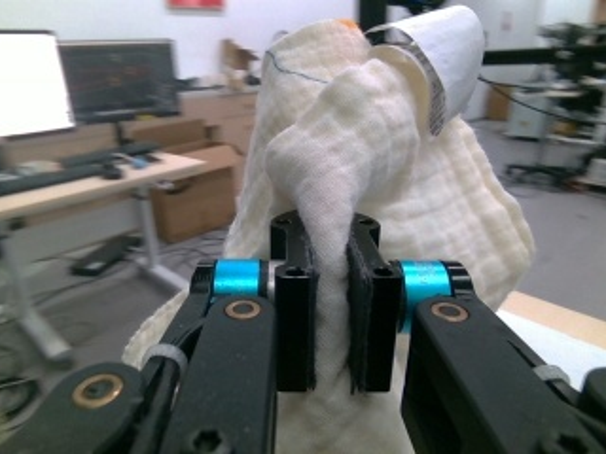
The distance from the camera to the spot at (470,243) is 0.16 metres.
Out of the spot at (542,21) and the spot at (582,233), closest to the camera is the spot at (582,233).
The spot at (127,116) and the spot at (582,233) sit about 2.54 metres from each other.
Of the spot at (533,123) and the spot at (540,241), nearest the camera position is the spot at (540,241).
Ranking the spot at (222,186) and the spot at (127,116) by depth, the farther comes out as the spot at (222,186).
